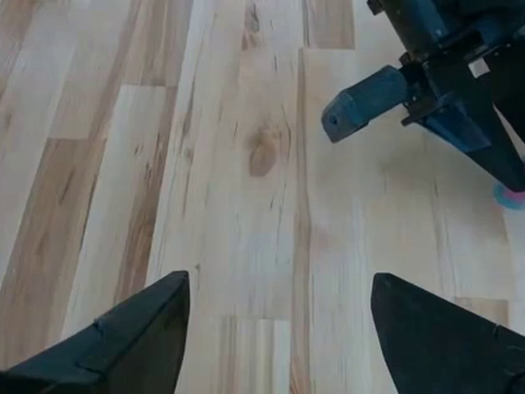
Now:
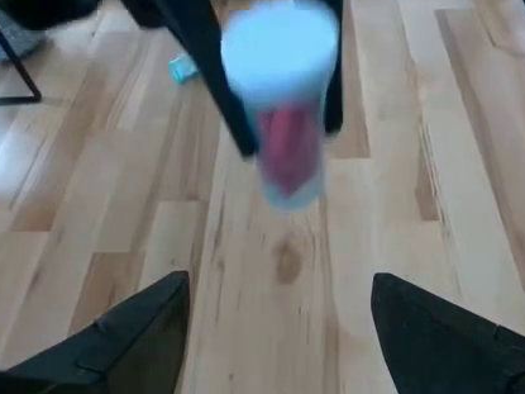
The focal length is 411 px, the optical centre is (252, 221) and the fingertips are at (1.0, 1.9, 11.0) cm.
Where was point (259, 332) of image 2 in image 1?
[228, 224]
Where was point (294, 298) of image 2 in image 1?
[265, 192]
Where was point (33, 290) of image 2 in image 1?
out of view
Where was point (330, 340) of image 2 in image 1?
[302, 234]
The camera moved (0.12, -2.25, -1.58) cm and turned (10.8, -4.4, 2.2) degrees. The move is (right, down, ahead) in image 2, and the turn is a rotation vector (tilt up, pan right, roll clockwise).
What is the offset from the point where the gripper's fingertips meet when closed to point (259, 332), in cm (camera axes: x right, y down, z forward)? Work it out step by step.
Same point in image 1: (228, 224)
Lens distortion: small
Corrected for the turn = (228, 224) rotated by (-10.8, 4.4, -2.2) degrees = (261, 303)
Parallax in y = 303 - 332 = -29 px
Pixels from centre = 303 - 221 = 82 px
Depth = (focal length × move down - pixels from centre × move ahead) / parallax = (411 × (-2.25) - 82 × (-1.58)) / (-29) = (-924.75 - (-129.56)) / (-29) = -795.19 / (-29) = 27.4 cm
Right of the camera = (x - centre x) × depth / focal length = (259 - 252) × 27.4 / 411 = 0.5 cm
Down from the camera = (y - centre y) × depth / focal length = (332 - 221) × 27.4 / 411 = 7.4 cm
Offset = (right, down, depth) - fingertips = (0.5, 7.4, 27.4) - (1.0, 1.9, 11.0) = (-0.5, 5.5, 16.4) cm
If I closed now, would that point be between the fingertips? no
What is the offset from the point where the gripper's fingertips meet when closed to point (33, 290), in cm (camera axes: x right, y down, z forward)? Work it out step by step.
Same point in image 1: out of view, so can't triangulate
Depth by eye ≈ 30.9 cm
Right of the camera = (x - centre x) × depth / focal length = (33 - 252) × 30.9 / 411 = -16.5 cm
Down from the camera = (y - centre y) × depth / focal length = (290 - 221) × 30.9 / 411 = 5.2 cm
Offset = (right, down, depth) - fingertips = (-16.5, 5.2, 30.9) - (1.0, 1.9, 11.0) = (-17.5, 3.3, 19.9) cm
If I closed now, would that point be between the fingertips? no
